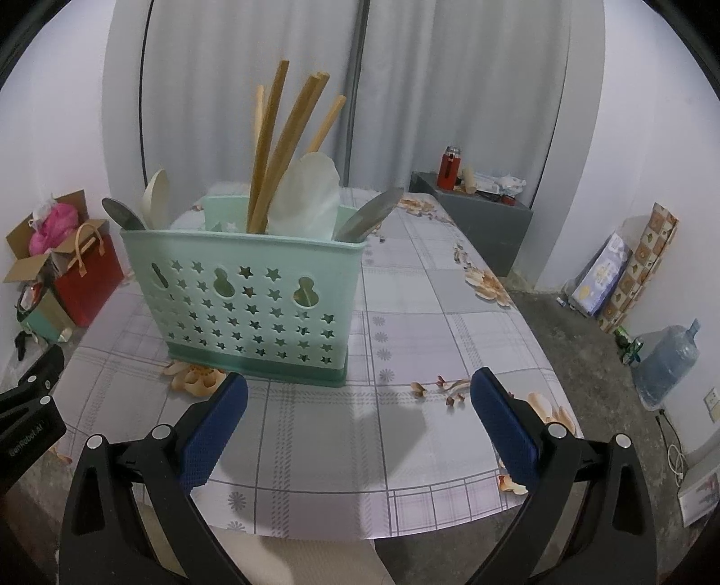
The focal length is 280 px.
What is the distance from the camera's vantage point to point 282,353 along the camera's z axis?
21.7cm

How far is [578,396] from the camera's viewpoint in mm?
789

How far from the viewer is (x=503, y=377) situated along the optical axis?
0.26m

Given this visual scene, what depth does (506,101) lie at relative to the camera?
0.98 meters

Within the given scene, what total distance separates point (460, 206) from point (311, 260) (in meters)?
1.05

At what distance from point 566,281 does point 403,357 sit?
1558 millimetres

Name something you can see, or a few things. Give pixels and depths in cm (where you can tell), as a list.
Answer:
- grey cabinet (477, 216): 108.5 cm
- red flask (450, 167): 100.9 cm
- water jug (666, 365)
- table (428, 338): 29.8 cm
- mint-green utensil caddy (252, 306): 18.8 cm

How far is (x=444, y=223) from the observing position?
1.852 feet

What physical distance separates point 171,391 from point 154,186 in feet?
0.60

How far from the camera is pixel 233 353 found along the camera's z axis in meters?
0.22

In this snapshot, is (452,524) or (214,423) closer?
(214,423)

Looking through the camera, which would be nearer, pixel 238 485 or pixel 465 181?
pixel 238 485

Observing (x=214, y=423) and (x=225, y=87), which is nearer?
(x=214, y=423)

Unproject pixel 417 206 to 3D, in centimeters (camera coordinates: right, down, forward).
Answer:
(14.6, -21.8, 63.5)

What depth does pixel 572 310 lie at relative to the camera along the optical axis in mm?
1236

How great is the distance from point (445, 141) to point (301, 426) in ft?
4.41

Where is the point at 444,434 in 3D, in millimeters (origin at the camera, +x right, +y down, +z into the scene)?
(76, 119, 210)

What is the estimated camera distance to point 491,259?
1250mm
